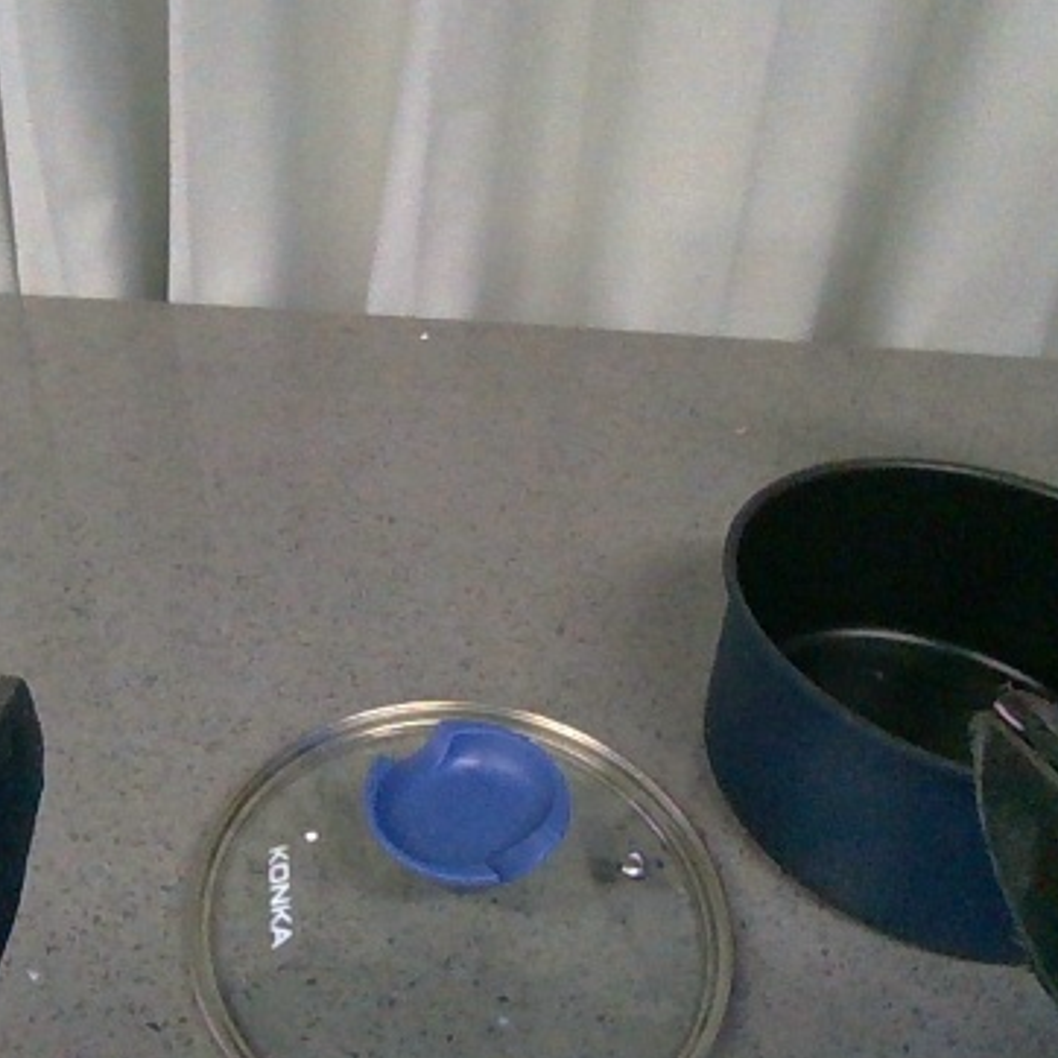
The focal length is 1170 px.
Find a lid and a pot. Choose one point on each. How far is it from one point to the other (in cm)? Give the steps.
Lid: at (460, 930), depth: about 35.4 cm
Pot: at (907, 594), depth: about 46.2 cm
Difference in the image plane: about 20.6 cm
Depth difference = 46.2 - 35.4 = 10.8 cm
Distance = sqrt(difference in the image plane^2 + depth difference^2) = sqrt(20.6^2 + 10.8^2) = 23.3 cm
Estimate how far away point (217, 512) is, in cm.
55.2
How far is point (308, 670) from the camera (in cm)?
45.9
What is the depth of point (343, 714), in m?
0.437
